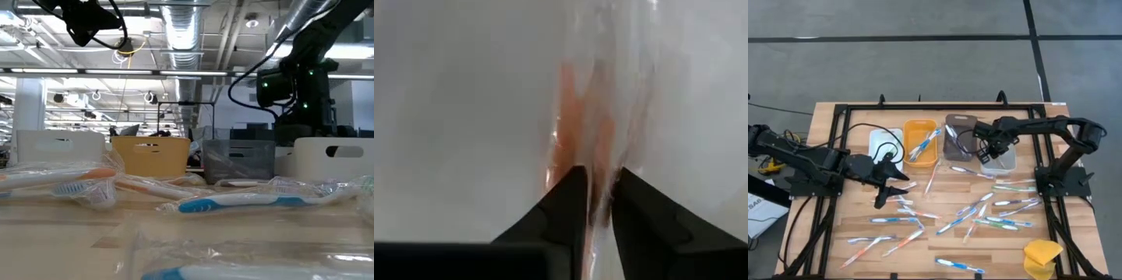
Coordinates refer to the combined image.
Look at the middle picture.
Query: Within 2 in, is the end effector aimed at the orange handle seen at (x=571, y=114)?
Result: yes
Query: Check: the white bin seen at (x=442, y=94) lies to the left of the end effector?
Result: yes
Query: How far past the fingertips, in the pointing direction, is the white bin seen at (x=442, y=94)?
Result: 13 mm
